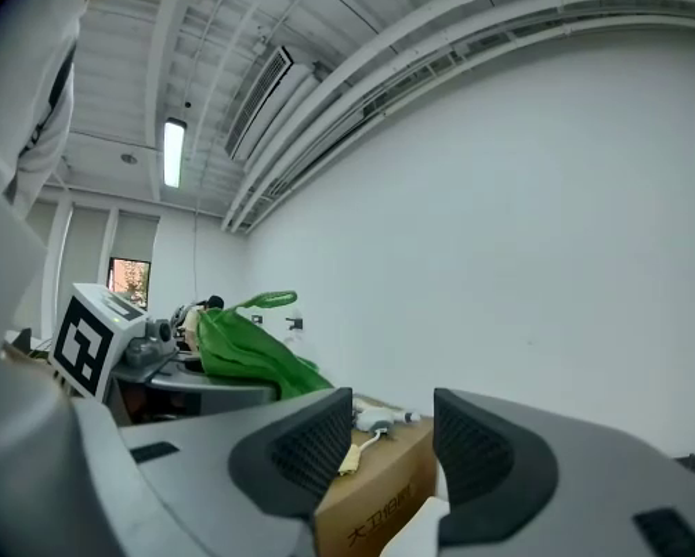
Query: The green cloth located at column 253, row 348 is how far from the camera?
(A) 0.165 m
(B) 0.080 m
(C) 0.019 m
(D) 0.039 m
Result: A
Query: farther from camera: the point at column 225, row 275 than the point at column 517, row 397?
(A) No
(B) Yes
Result: B
Query: Depth reading at the point at column 383, row 460?
(A) 0.322 m
(B) 0.173 m
(C) 0.093 m
(D) 0.600 m
Result: D
Query: Judge whether the point at column 487, row 151 lies more than 1.9 m away from the camera.
(A) Yes
(B) No
Result: B
Query: Estimate the distance that separates the point at column 487, row 151 and the green cloth located at column 253, row 348.
(A) 1.208 m
(B) 0.635 m
Result: A
Query: Which is the more distant of the point at column 477, row 452 and the point at column 564, row 271?
(A) the point at column 564, row 271
(B) the point at column 477, row 452
Result: A
Query: Give the depth of the point at column 390, row 454 relative to the camera.
(A) 0.635 m
(B) 0.343 m
Result: A
Query: I'm wondering how far the point at column 383, row 460 is from the point at column 390, row 454.
(A) 0.048 m
(B) 0.029 m
Result: A
